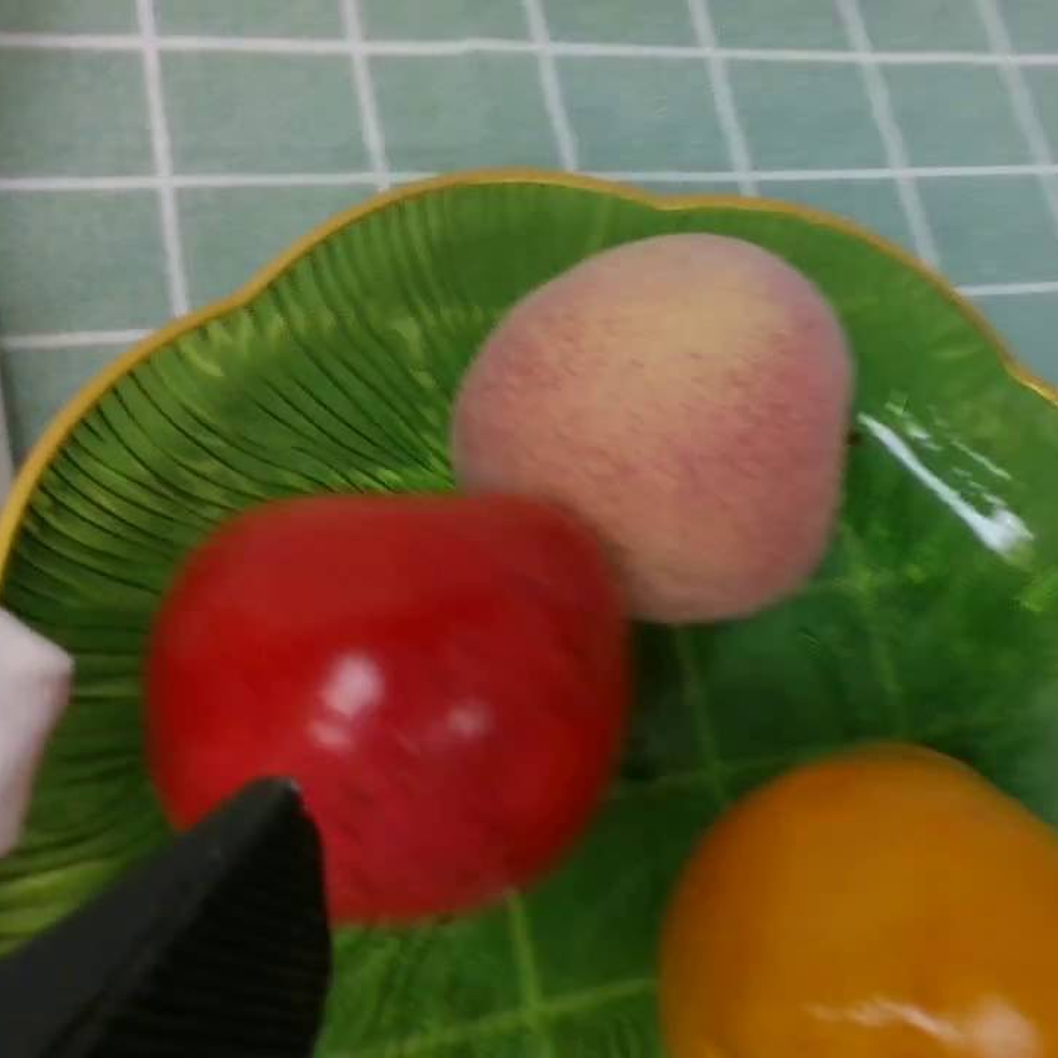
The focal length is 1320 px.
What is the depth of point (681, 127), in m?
0.349
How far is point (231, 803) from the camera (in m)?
0.108
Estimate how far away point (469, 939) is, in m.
0.257
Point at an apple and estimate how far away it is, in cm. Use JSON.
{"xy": [382, 700], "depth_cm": 19.1}
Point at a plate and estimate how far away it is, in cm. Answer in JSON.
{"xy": [998, 587], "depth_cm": 30.9}
